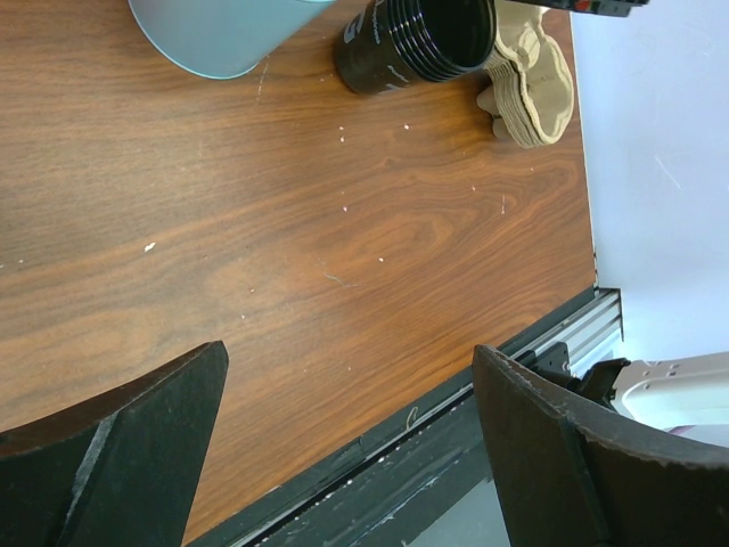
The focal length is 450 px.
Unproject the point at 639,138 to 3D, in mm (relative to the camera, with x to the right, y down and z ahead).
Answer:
(415, -215, 682)

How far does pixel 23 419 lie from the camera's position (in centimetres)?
27.6

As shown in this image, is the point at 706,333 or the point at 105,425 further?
the point at 706,333

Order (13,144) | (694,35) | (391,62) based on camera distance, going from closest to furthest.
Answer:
(13,144)
(391,62)
(694,35)

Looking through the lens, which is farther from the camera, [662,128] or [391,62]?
[662,128]

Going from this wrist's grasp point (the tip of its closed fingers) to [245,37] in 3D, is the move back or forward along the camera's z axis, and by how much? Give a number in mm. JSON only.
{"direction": "forward", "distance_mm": 128}

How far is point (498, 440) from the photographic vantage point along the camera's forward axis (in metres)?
0.119

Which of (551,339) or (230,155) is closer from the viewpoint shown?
(230,155)

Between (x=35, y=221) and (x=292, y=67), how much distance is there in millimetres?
227

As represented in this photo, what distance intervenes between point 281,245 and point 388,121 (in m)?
0.173

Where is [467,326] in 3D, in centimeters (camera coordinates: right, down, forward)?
(11.6, 6.0, 53.9)

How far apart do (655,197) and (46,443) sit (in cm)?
81.2

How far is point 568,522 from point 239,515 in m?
0.362

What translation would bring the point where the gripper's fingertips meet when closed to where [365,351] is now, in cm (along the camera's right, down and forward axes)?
(0.1, 4.9, 29.4)

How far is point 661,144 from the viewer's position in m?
0.663

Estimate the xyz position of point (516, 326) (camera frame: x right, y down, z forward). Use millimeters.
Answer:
(197, 67, 603)

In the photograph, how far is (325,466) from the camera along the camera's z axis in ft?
1.388

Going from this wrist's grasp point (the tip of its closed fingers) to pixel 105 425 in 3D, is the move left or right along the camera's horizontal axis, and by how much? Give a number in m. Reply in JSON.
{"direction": "left", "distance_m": 0.040}

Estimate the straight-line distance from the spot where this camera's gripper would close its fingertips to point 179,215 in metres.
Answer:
0.234

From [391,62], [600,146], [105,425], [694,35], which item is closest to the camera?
[105,425]

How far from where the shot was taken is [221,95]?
0.342 metres

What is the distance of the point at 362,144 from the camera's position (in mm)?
428

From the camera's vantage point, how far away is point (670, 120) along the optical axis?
0.645m

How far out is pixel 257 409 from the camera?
0.373m

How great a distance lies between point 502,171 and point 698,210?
33.3 cm

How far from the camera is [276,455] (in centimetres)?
38.6

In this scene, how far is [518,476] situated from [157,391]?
85 mm
